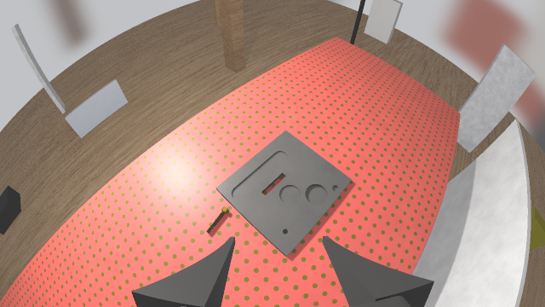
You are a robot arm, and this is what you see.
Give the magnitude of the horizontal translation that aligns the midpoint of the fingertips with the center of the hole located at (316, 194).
Approx. 154 millimeters
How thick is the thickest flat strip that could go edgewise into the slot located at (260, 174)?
Approx. 30 millimeters
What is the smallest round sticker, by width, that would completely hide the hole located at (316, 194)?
Approx. 44 millimeters
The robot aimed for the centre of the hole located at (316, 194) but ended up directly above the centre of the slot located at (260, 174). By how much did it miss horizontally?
Approx. 114 millimeters
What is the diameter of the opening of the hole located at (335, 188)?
Approx. 14 millimeters
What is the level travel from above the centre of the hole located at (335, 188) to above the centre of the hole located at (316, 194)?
Approx. 42 millimeters
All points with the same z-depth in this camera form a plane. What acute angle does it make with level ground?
Approx. 34 deg
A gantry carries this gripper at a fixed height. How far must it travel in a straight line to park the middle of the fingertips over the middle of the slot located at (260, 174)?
Approx. 170 millimeters
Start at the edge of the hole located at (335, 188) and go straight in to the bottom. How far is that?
Approx. 6 millimeters
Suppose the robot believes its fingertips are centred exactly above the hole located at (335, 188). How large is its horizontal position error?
Approx. 188 millimeters
